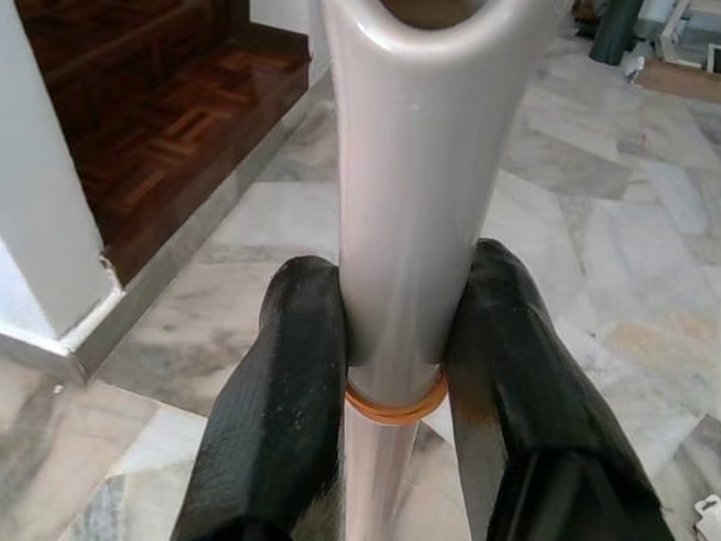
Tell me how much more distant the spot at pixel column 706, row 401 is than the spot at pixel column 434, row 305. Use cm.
89 cm

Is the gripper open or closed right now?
It is closed around something, with a finger pressed on each side.

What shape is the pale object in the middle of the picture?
It is a long, round tube with an opening at the top.

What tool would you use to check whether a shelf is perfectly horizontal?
A spirit level

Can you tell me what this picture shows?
Two black gripper fingers are around a pale, glossy pole with an orange ring on it, above a marble-patterned floor with a dark wooden step off to the left.

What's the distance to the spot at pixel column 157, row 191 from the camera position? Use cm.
99 cm

